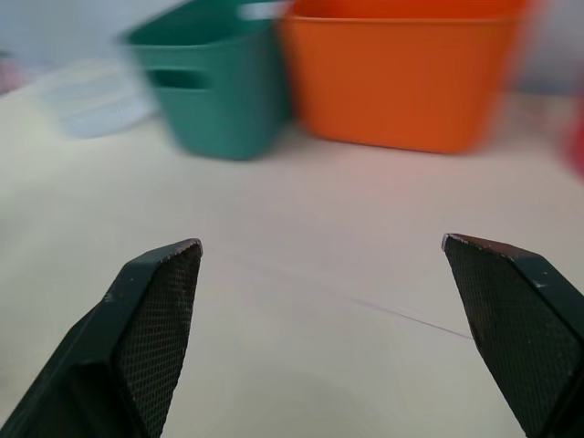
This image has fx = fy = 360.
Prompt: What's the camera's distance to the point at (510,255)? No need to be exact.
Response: About 0.07 m.

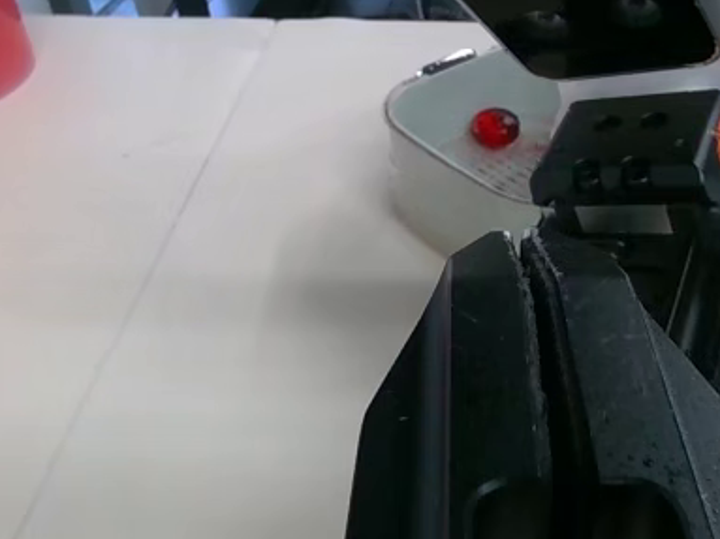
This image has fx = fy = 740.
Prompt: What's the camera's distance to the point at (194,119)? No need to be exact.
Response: About 0.56 m.

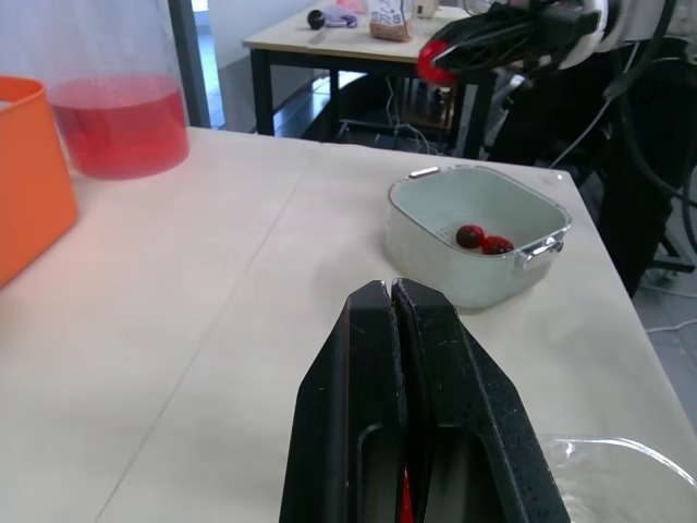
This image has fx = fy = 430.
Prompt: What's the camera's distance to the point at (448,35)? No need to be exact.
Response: About 0.26 m.

